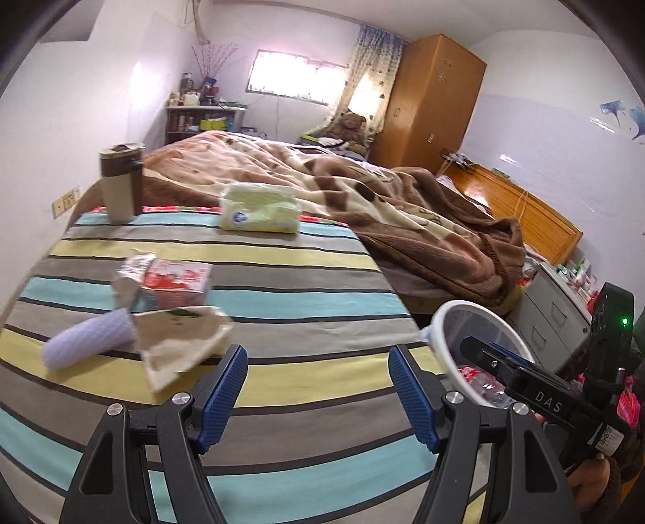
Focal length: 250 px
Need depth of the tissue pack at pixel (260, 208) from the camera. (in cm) Close to 39.8 centimetres.
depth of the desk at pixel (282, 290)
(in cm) Looks like 30.9 centimetres.
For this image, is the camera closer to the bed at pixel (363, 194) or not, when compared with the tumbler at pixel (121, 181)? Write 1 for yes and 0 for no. 0
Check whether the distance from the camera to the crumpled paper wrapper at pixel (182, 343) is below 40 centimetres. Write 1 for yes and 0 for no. 1
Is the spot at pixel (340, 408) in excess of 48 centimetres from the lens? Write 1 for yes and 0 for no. 0
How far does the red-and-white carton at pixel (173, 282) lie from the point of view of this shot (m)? 0.223 metres or so.
